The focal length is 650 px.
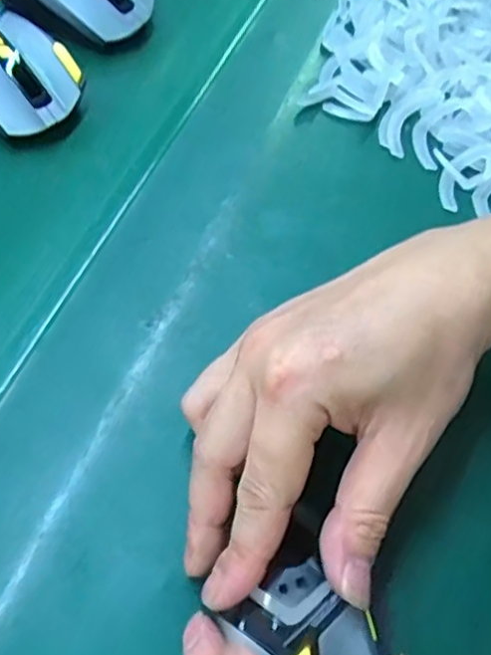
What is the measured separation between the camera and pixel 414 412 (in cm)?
24.3

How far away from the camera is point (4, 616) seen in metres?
0.263

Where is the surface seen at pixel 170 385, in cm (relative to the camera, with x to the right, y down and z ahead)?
(-3.7, 2.9, 32.0)

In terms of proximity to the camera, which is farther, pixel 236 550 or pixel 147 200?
pixel 147 200

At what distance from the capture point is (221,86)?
43.3 cm

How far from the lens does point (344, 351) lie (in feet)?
0.775

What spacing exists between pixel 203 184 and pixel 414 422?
209 millimetres

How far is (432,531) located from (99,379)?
16.7 cm

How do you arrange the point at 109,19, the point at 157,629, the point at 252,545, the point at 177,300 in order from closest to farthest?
the point at 252,545 → the point at 157,629 → the point at 177,300 → the point at 109,19

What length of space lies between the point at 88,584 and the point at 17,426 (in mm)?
80

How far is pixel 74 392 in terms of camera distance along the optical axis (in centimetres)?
31.0

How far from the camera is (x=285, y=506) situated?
0.236 metres

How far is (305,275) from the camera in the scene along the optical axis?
357 mm

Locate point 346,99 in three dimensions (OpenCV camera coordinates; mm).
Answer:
(64, -147, 420)

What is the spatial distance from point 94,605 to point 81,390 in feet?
0.316

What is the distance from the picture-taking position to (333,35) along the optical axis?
453 millimetres

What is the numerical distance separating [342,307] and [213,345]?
101mm

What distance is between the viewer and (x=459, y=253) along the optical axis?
0.265 metres

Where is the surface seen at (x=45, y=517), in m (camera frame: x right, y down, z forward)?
(-0.088, 0.083, 0.282)

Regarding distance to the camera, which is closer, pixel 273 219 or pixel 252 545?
pixel 252 545

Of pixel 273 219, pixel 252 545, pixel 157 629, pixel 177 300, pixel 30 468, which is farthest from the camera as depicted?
pixel 273 219

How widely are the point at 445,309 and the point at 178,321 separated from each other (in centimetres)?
14.1

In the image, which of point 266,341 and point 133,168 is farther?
point 133,168
